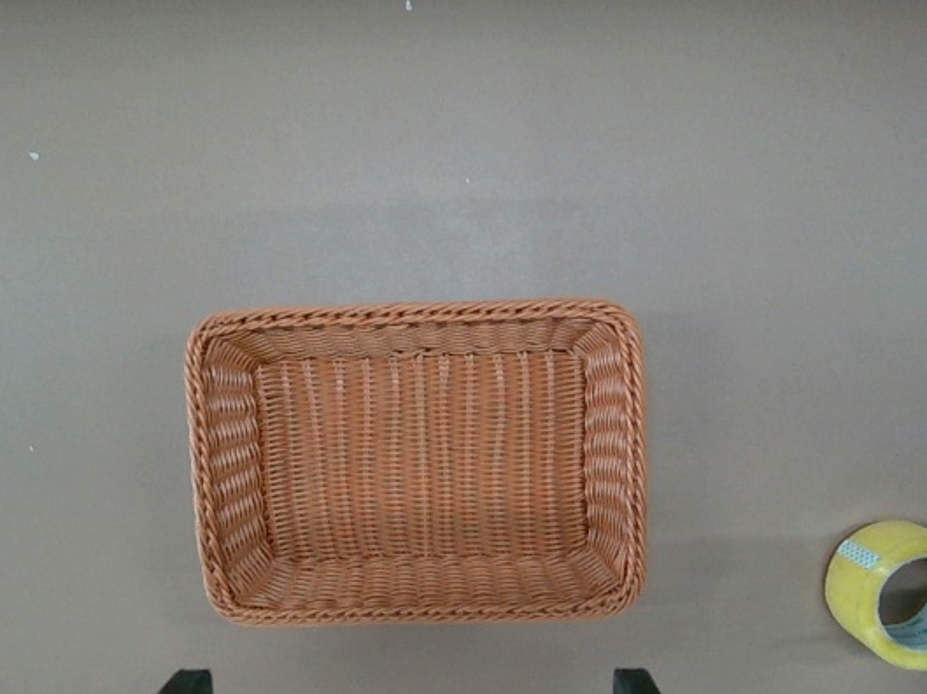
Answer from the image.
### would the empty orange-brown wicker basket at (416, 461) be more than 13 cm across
Yep.

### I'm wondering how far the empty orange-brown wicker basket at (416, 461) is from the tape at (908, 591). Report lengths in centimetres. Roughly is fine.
About 44 cm apart.

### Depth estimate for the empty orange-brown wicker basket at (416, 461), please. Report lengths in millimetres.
570 mm.

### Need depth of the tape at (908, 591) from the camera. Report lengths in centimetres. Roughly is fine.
The depth is 58 cm.

